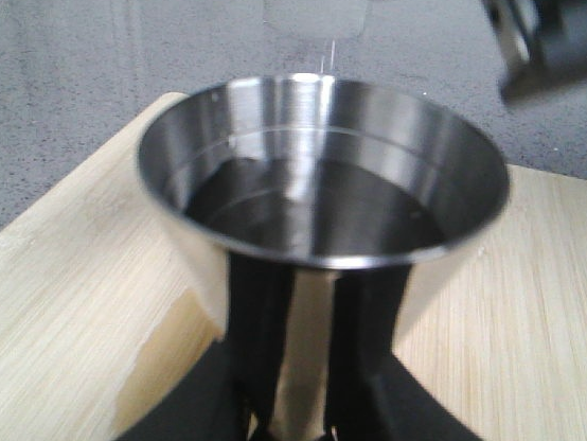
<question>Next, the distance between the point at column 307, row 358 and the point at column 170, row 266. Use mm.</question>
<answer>151</answer>
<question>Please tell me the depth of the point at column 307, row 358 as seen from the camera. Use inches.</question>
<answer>2.7</answer>
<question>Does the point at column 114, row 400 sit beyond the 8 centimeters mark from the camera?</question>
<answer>Yes.</answer>
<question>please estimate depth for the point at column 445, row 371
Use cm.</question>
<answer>18.4</answer>
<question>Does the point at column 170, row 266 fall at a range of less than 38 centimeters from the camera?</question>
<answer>Yes.</answer>
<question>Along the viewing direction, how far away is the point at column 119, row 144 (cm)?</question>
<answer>27.7</answer>
